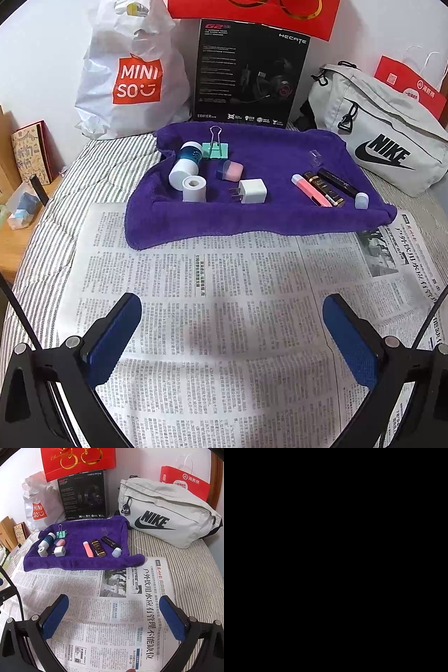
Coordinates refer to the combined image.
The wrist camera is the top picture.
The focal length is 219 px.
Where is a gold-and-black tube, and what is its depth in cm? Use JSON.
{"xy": [323, 188], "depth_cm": 30.9}
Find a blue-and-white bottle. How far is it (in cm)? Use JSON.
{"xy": [187, 160], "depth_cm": 27.2}
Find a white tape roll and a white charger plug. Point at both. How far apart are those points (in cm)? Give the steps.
White tape roll: at (194, 189), depth ≈ 24.7 cm
White charger plug: at (252, 191), depth ≈ 26.4 cm
Gap in the image plane ≈ 6.8 cm
Depth gap = 26.4 − 24.7 = 1.7 cm
Distance = √(gap in the image plane² + depth gap²) = √(6.8² + 1.7²) = 7.0 cm
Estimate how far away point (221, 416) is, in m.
0.132
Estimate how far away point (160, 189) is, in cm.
24.6
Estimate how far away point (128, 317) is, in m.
0.091
